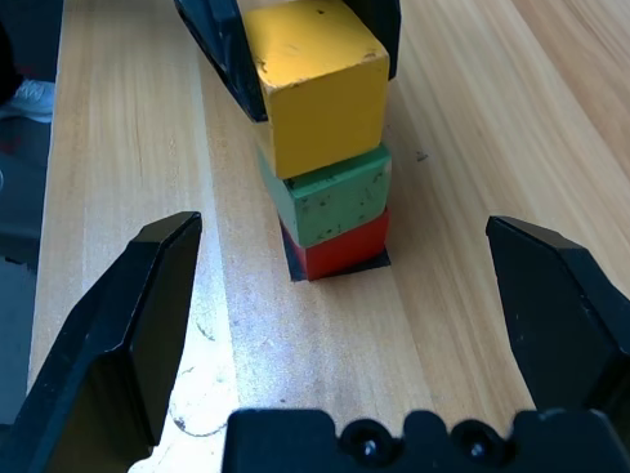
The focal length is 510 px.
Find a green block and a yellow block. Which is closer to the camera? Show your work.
Green block: at (333, 200), depth: about 19.3 cm
Yellow block: at (322, 65), depth: about 15.8 cm
Comparison: 15.8 < 19.3
Closer to the camera: yellow block
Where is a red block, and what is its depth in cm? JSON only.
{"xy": [358, 245], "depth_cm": 23.4}
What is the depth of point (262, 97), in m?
0.160
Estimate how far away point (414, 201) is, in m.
0.268
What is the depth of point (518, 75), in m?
0.312
